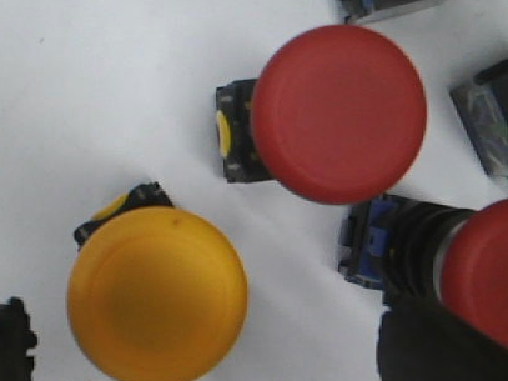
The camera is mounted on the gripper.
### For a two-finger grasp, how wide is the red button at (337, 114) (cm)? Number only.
3.7

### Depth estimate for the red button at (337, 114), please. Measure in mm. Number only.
129

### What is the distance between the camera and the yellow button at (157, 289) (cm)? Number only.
12.7

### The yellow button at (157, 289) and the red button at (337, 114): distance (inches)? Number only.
2.1

